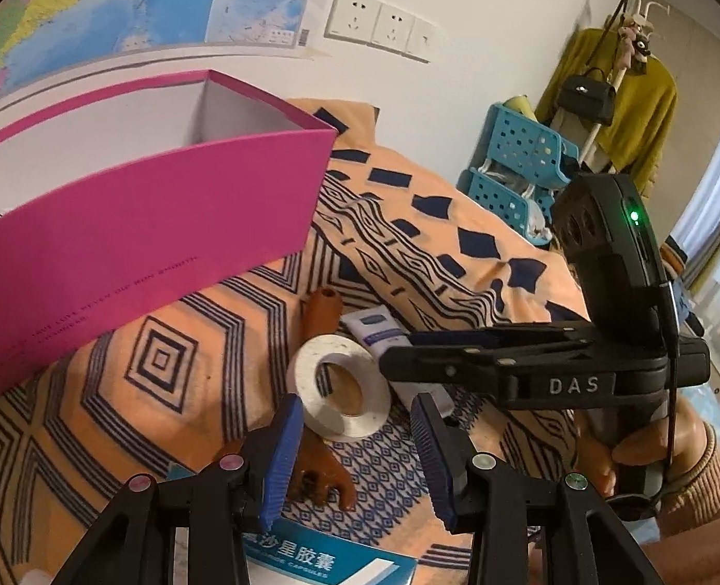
### Can you see whether the surface at (268,181) or the surface at (206,404) is farther from the camera?
surface at (268,181)

### What's the depth of the surface at (465,197) in this frame (inches)? No need to be exact. Just the number.
17

### Check whether the distance from the camera to the surface at (402,457) exceeds 10 inches.
no

